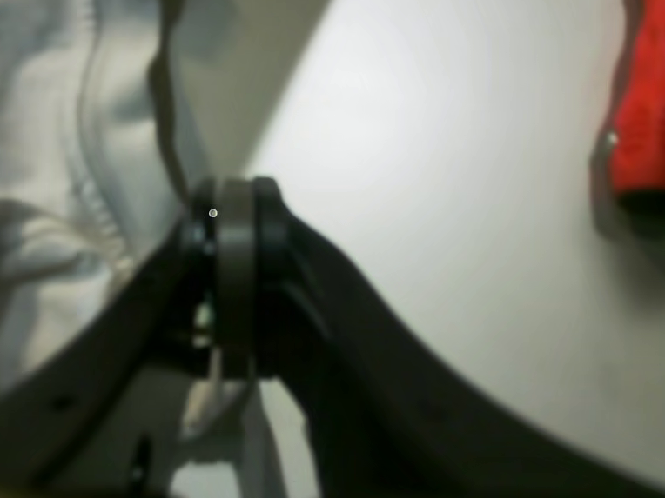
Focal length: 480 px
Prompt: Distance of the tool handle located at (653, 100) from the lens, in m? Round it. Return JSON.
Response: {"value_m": 0.15}

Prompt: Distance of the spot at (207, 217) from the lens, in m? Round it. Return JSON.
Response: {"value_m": 0.09}

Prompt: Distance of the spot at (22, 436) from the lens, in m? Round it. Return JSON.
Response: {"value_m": 0.05}

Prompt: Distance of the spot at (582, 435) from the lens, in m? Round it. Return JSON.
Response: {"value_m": 0.15}

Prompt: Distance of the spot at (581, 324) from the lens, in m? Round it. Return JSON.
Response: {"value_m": 0.15}

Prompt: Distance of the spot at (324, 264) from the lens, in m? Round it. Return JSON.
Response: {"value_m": 0.09}

